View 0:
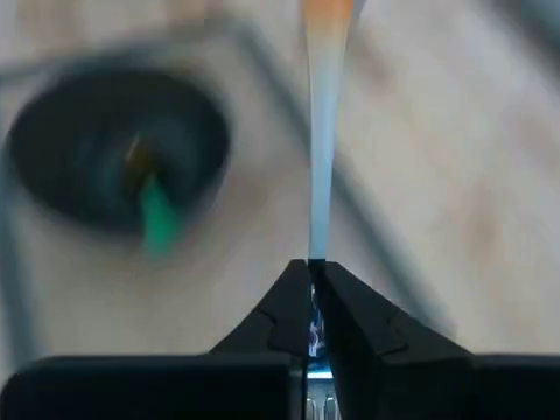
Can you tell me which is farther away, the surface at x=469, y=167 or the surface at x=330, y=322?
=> The surface at x=469, y=167
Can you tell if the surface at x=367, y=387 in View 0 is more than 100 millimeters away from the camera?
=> No
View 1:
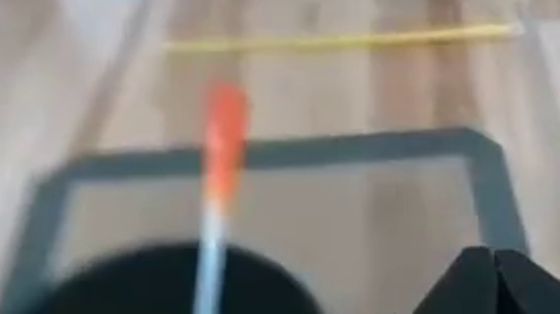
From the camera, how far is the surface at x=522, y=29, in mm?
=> 481 millimeters
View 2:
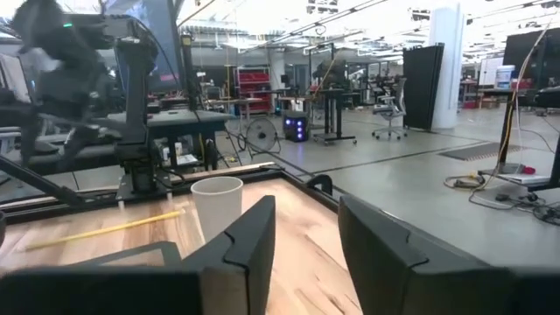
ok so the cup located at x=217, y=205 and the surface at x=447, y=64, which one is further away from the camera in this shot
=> The surface at x=447, y=64
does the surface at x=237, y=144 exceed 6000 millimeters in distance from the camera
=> No
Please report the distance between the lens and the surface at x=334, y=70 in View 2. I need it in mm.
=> 4425 millimeters
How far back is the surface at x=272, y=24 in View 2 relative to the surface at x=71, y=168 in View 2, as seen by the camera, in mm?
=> 4577 millimeters
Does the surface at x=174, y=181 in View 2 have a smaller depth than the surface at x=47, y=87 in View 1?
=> No
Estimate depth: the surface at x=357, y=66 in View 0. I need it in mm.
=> 428 millimeters
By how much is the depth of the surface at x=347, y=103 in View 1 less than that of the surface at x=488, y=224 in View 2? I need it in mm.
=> 1676 millimeters
